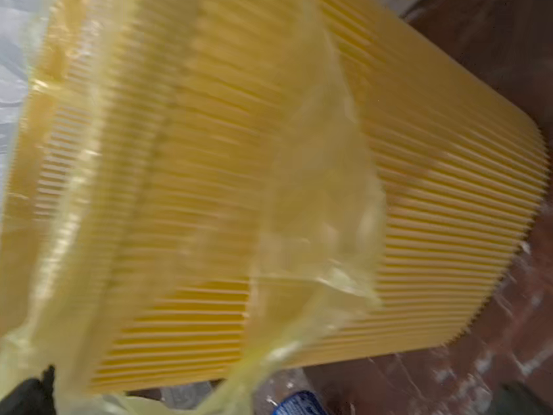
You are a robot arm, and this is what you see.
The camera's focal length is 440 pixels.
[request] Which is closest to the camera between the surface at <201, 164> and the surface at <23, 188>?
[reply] the surface at <201, 164>
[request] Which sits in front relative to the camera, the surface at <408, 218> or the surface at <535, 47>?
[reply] the surface at <408, 218>
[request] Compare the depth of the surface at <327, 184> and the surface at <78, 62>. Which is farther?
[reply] the surface at <78, 62>
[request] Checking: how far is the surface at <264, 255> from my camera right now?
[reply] 0.167 m
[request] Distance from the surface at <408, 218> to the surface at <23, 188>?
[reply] 0.279 m
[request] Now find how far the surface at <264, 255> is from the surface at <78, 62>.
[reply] 0.241 m
